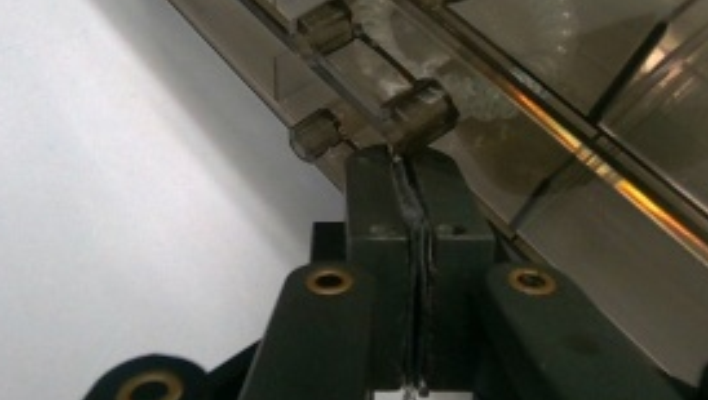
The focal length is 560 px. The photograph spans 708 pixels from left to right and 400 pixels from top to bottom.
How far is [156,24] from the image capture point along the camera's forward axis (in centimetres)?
17.2

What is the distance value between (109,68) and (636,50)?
14.6cm

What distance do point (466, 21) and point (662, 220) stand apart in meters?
0.04

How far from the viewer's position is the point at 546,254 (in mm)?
86

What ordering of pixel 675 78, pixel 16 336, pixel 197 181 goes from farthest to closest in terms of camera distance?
pixel 197 181 → pixel 16 336 → pixel 675 78

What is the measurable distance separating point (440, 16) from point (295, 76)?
5.8 cm

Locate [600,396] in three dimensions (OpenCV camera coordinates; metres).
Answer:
(0.023, 0.018, 0.053)

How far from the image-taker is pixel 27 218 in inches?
5.55

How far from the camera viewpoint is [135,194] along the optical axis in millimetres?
146

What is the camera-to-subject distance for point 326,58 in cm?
9.9

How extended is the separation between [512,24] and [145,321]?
104mm

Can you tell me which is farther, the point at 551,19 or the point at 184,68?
the point at 184,68

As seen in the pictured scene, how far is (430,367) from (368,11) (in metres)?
0.06

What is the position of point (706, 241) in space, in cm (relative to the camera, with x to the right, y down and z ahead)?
(4.6, 0.5, 7.4)

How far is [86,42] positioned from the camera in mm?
167

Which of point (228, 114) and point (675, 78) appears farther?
point (228, 114)

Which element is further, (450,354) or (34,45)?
(34,45)

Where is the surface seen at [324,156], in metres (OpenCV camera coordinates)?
(-0.008, -0.011, 0.144)

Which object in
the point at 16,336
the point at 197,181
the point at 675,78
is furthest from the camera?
the point at 197,181

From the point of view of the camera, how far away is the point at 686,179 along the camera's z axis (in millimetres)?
71

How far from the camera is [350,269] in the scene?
7.2cm

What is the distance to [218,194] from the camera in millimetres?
147
